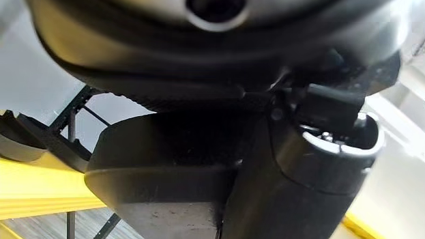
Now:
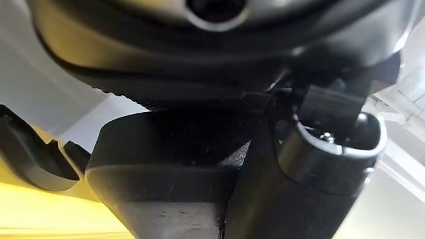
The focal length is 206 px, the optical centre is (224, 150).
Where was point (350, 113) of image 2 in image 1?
on the gripper
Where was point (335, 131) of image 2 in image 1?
on the gripper
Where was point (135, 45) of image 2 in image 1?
on the gripper
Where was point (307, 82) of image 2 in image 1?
on the gripper
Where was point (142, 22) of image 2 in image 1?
on the gripper
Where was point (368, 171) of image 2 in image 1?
on the gripper
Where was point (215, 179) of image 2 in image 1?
on the gripper
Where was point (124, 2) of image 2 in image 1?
on the gripper
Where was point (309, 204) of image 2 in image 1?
on the gripper
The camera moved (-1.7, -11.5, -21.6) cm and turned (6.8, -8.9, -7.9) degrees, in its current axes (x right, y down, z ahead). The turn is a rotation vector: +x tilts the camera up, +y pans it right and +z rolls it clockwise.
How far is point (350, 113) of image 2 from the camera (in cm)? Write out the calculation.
Same point in image 1: it moves with the camera, so can't triangulate
Estimated depth: about 6.8 cm
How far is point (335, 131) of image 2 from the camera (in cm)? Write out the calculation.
Same point in image 1: it moves with the camera, so can't triangulate
Estimated depth: about 6.9 cm
